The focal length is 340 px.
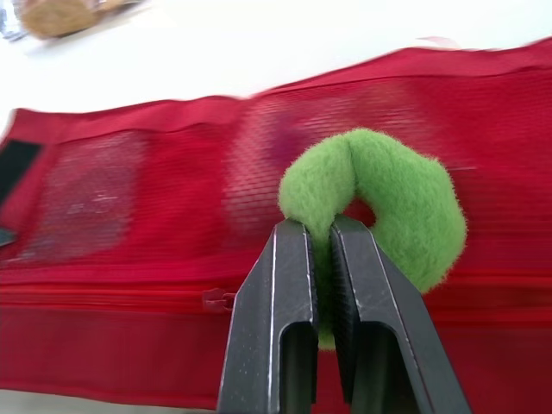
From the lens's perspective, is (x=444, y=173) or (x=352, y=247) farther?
(x=444, y=173)

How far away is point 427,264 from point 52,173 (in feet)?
0.666

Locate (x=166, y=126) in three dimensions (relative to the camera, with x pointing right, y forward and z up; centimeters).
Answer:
(-6.2, 18.5, 4.4)

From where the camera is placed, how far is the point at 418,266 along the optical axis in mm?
87

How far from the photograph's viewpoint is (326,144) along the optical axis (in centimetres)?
10.1

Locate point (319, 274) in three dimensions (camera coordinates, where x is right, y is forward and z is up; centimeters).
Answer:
(1.0, 7.9, -1.6)

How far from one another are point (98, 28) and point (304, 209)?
51.1 centimetres

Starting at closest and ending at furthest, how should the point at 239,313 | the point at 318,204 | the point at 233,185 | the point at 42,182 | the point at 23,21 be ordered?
the point at 239,313 < the point at 318,204 < the point at 233,185 < the point at 42,182 < the point at 23,21

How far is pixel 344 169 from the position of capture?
9.5 centimetres

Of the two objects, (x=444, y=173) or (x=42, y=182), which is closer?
(x=444, y=173)

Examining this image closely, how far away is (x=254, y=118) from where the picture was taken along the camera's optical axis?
0.532ft

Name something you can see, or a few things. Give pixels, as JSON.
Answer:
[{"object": "green ring", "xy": [405, 208]}]

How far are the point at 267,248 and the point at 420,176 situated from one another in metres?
0.049

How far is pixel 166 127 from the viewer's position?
0.185 metres

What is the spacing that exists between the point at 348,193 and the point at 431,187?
0.074 ft

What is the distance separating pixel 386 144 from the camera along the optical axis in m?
0.098

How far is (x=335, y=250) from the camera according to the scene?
75 millimetres

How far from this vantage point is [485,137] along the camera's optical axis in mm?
124
